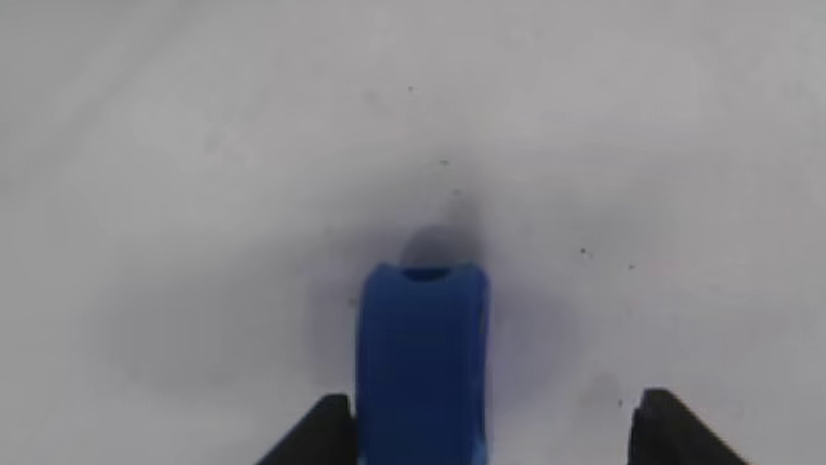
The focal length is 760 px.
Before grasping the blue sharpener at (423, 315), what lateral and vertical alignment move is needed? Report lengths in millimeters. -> left: 10mm, up: 19mm
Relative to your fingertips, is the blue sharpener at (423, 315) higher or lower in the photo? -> higher
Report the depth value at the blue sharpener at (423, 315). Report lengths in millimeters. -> 111mm
